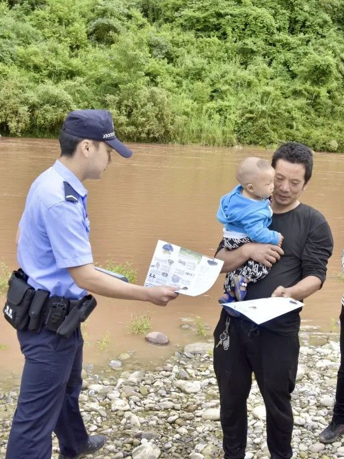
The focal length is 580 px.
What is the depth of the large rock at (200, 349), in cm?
532.4
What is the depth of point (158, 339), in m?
5.469
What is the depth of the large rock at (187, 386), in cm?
442.2
